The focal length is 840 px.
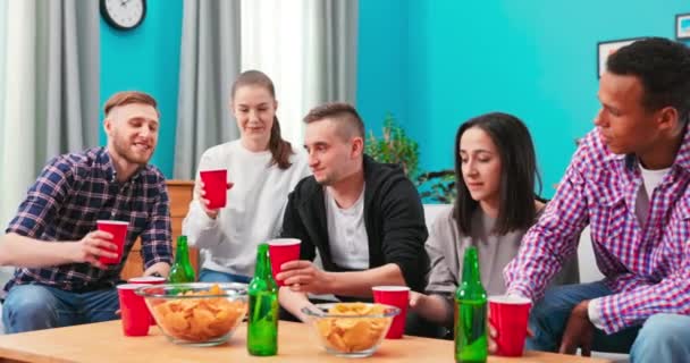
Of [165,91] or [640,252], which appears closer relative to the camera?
[640,252]

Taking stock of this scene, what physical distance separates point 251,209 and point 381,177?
0.75 meters

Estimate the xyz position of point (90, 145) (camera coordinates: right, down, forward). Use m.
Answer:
(-1.39, -0.20, 4.57)

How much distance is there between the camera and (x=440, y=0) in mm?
6527

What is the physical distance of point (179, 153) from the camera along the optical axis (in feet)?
16.7

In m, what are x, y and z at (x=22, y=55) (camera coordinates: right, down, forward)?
(-1.67, -0.65, 4.32)

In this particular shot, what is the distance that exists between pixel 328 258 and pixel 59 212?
3.18ft

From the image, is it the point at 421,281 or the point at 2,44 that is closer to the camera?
the point at 421,281

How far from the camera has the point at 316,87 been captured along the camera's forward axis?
600 centimetres

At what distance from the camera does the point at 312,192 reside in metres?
3.04

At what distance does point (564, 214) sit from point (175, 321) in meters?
1.10

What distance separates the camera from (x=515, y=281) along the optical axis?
220cm

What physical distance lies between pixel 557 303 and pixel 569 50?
153 inches

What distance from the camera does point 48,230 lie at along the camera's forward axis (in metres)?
2.96

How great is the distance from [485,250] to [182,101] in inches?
117

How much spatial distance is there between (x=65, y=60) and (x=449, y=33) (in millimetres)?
3106

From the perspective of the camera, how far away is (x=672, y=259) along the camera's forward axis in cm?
220

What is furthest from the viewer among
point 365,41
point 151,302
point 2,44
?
point 365,41

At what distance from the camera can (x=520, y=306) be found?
1.81m

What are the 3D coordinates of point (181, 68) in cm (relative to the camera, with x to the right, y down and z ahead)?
(-101, -70, 514)

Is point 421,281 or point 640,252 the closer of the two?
point 640,252

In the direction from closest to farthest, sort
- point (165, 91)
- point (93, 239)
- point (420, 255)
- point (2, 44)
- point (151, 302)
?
point (151, 302), point (93, 239), point (420, 255), point (2, 44), point (165, 91)

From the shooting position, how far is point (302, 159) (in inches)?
140
